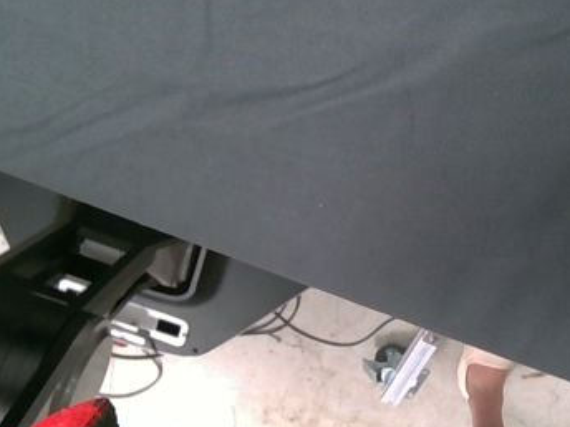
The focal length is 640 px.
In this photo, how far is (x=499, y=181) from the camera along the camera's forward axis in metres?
0.237

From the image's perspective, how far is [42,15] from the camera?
0.800ft

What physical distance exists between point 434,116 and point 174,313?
87.7 centimetres

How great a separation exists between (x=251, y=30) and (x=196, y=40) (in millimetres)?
20

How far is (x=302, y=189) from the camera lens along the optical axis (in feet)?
0.842

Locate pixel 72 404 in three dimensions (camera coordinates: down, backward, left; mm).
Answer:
(161, -550, 177)

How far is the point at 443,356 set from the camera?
1431 millimetres

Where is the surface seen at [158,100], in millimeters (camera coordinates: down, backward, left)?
(-42, -251, 46)

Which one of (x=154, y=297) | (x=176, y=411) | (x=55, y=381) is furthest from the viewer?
(x=176, y=411)

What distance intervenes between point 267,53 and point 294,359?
1.349 meters

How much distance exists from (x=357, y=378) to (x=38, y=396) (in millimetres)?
1105

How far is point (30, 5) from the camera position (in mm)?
243

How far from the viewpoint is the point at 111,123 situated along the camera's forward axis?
0.851 ft

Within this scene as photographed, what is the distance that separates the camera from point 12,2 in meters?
0.244

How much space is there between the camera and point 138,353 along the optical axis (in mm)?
1307

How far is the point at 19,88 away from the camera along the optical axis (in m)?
0.260

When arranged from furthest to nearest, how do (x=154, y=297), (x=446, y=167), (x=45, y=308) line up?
(x=154, y=297) > (x=45, y=308) > (x=446, y=167)

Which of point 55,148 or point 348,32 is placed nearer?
point 348,32

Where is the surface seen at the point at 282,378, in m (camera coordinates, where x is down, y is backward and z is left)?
(0.404, -1.558, 0.005)

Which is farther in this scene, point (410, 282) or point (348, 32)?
point (410, 282)

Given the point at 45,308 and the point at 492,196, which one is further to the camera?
the point at 45,308

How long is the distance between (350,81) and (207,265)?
0.784 meters

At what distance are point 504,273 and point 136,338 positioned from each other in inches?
37.07
